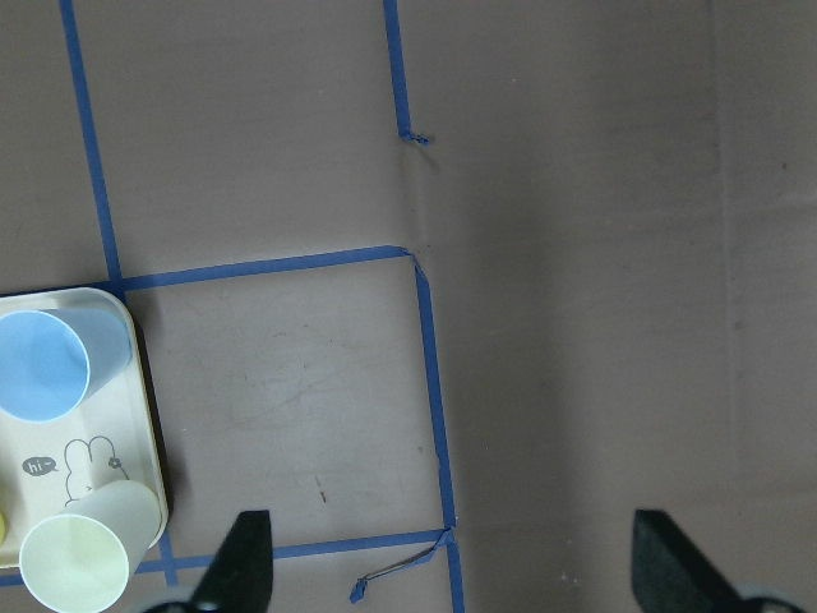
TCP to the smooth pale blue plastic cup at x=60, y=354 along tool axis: 30cm.
